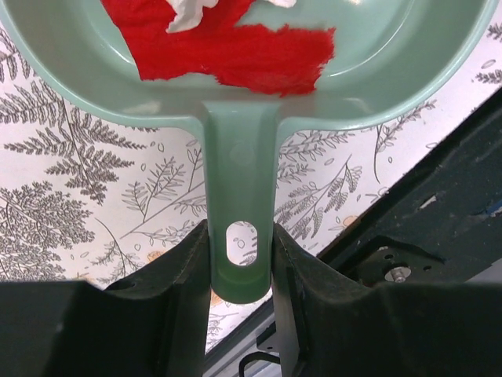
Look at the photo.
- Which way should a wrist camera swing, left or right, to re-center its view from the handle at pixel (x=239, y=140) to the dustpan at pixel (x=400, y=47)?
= right
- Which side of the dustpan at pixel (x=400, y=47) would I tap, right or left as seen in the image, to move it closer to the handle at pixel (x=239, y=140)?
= right
